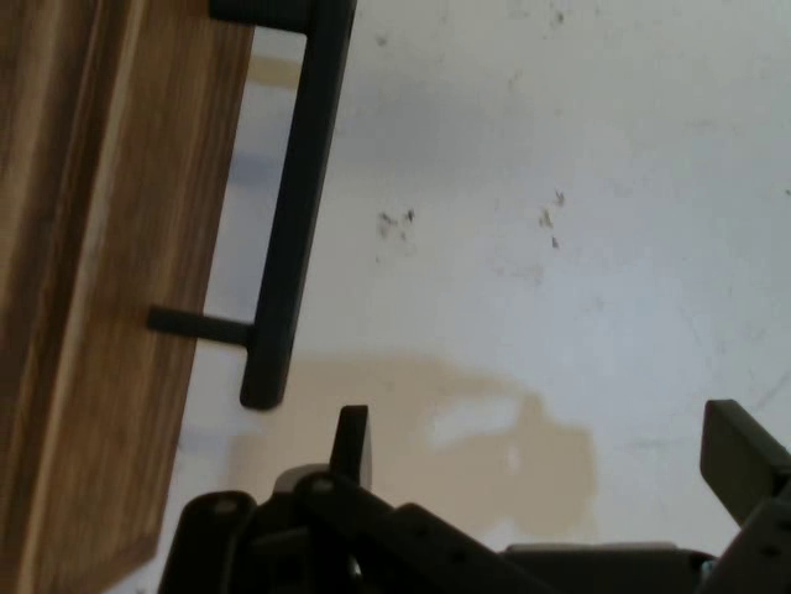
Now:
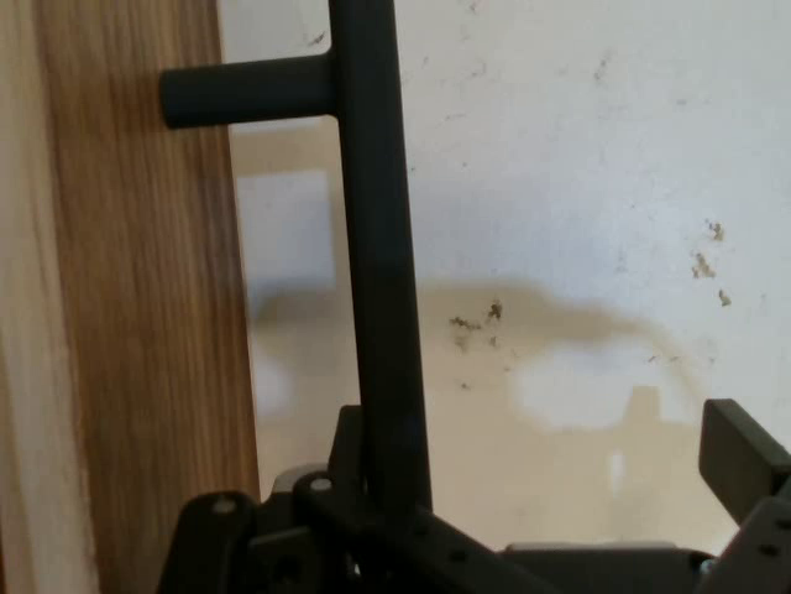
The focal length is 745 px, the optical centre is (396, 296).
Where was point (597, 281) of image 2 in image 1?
[480, 212]
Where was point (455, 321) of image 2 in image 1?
[382, 215]
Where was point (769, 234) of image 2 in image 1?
[593, 207]
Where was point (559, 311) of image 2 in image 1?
[451, 225]
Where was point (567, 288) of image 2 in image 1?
[460, 212]
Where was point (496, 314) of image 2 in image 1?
[409, 218]
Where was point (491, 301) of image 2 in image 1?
[408, 208]
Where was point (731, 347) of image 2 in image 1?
[553, 274]
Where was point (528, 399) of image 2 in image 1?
[417, 278]
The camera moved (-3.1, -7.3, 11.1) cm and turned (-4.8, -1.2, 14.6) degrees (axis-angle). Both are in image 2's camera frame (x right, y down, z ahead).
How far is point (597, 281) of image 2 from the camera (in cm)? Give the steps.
Match in image 1: (480, 212)
Lens distortion: small
With the camera's turn undone = (480, 212) rotated by (4.8, 1.2, -14.6) degrees = (465, 128)
Parallax in y = 128 - 281 = -153 px
Pixels from centre = 128 - 296 = -168 px
Depth = (focal length × move down - pixels from centre × move ahead) / parallax = (745 × (-7.3) - (-168) × 11.1) / (-153) = (-5438.5 - (-1864.8)) / (-153) = -3573.7 / (-153) = 23.4 cm
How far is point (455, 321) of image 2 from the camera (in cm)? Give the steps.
Match in image 1: (382, 215)
Lens distortion: small
With the camera's turn undone = (382, 215) rotated by (4.8, 1.2, -14.6) degrees = (369, 156)
Parallax in y = 156 - 321 = -165 px
Pixels from centre = 156 - 296 = -140 px
Depth = (focal length × move down - pixels from centre × move ahead) / parallax = (745 × (-7.3) - (-140) × 11.1) / (-165) = (-5438.5 - (-1554)) / (-165) = -3884.5 / (-165) = 23.5 cm
